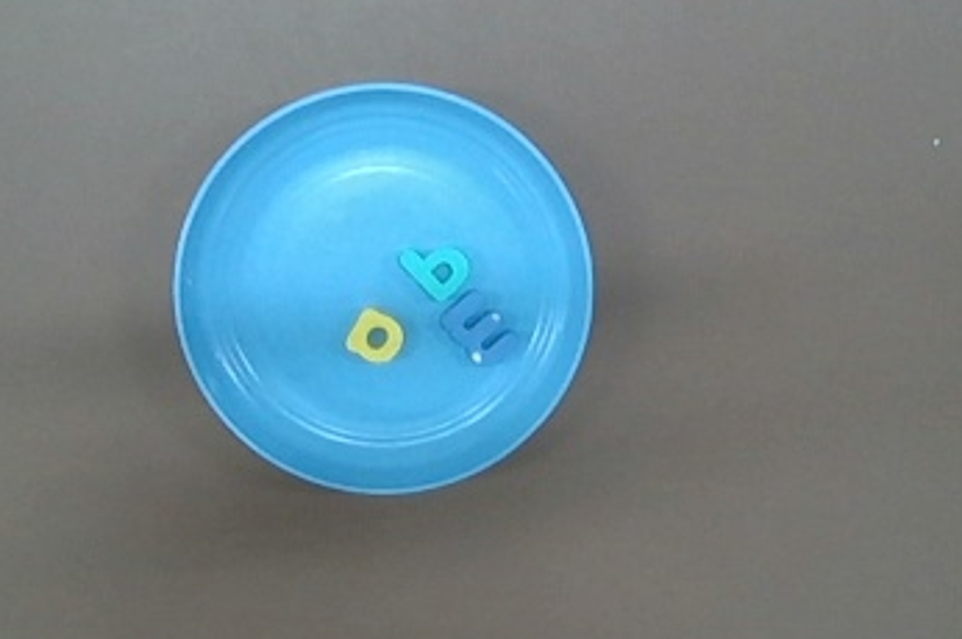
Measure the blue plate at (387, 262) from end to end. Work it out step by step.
Physical size: about 19.7 cm
Edges: (176, 288), (590, 288)
Size in pixels = 590 - 176 = 414 px
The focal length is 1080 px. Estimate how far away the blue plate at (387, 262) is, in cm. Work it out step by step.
Depth = focal length * physical size / size in pixels = 1080 * 19.7 / 414 = 51.4 cm
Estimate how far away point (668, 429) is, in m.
0.561
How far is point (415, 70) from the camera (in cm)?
51.5
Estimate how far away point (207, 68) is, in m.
0.507
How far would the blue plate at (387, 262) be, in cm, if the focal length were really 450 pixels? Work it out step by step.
Depth = focal length * physical size / size in pixels = 450 * 19.7 / 414 = 21.4 cm
